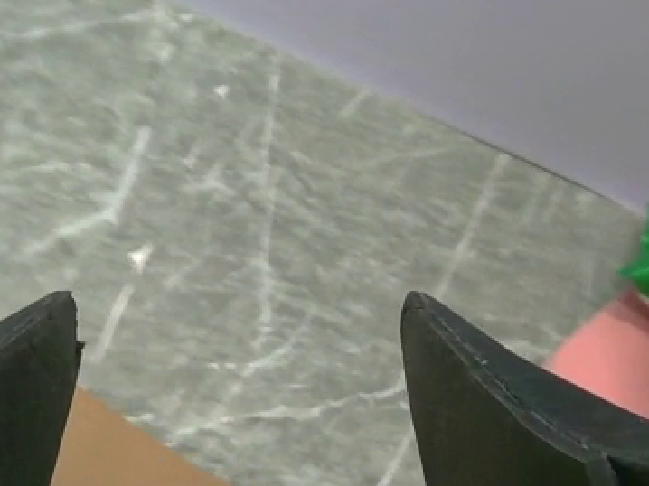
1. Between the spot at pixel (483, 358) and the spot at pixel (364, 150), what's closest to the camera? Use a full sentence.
Comparing how far the spot at pixel (483, 358) and the spot at pixel (364, 150) are from the camera, the nearer is the spot at pixel (483, 358).
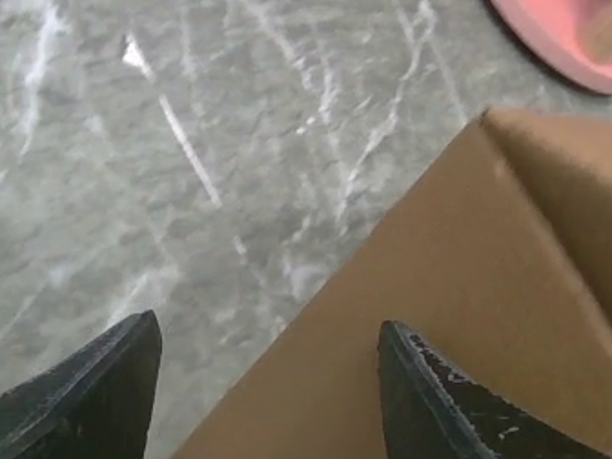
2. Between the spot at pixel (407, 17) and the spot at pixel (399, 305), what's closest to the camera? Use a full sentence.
Comparing how far the spot at pixel (407, 17) and the spot at pixel (399, 305) are from the camera, the nearer is the spot at pixel (399, 305).
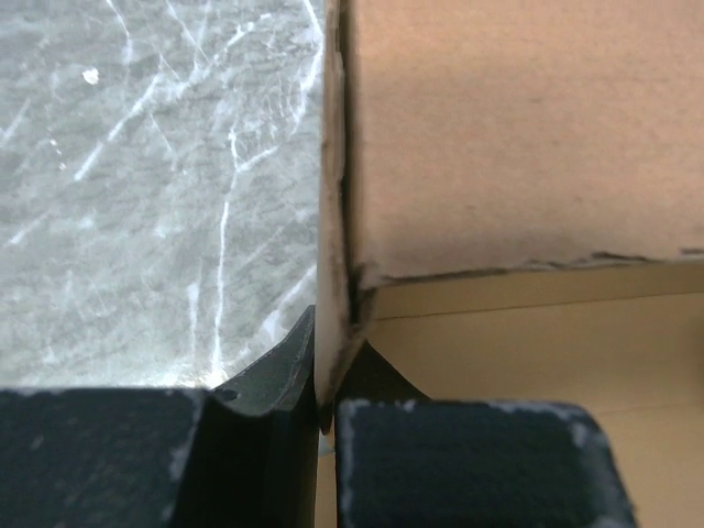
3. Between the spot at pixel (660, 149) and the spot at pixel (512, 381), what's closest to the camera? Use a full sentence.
Comparing how far the spot at pixel (660, 149) and the spot at pixel (512, 381) are from the camera, the nearer is the spot at pixel (660, 149).
